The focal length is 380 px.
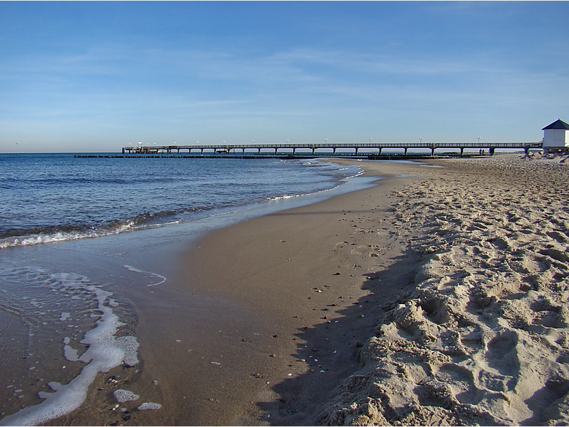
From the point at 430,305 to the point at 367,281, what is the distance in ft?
4.66

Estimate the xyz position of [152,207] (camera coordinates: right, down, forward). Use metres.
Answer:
(-4.65, -0.21, 13.39)

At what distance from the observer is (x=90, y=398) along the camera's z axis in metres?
2.88

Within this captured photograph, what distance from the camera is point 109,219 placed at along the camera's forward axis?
1091 centimetres

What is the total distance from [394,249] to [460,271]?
187cm

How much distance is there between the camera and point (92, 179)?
28698 mm

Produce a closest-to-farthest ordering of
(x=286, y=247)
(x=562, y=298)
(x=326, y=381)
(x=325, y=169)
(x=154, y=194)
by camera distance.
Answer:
(x=326, y=381)
(x=562, y=298)
(x=286, y=247)
(x=154, y=194)
(x=325, y=169)

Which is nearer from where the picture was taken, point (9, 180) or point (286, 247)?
point (286, 247)

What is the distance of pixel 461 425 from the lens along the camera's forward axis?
2.13 meters

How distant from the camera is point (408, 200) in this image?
11.6 m

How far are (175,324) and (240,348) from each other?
968 millimetres

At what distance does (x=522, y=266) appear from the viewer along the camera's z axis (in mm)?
4408

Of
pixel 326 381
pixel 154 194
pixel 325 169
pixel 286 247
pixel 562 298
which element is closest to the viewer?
pixel 326 381

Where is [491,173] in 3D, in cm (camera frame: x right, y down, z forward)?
(1232, -238, 2251)

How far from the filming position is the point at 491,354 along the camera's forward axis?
2.79 meters

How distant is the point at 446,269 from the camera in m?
4.63

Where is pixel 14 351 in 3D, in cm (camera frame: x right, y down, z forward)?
(-254, 130, 360)

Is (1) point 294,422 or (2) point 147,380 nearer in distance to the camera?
(1) point 294,422

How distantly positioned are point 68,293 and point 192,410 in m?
3.32

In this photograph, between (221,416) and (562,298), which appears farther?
(562,298)

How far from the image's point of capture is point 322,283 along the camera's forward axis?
512 centimetres

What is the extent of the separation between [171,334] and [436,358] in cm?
252

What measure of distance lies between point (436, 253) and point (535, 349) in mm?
2664
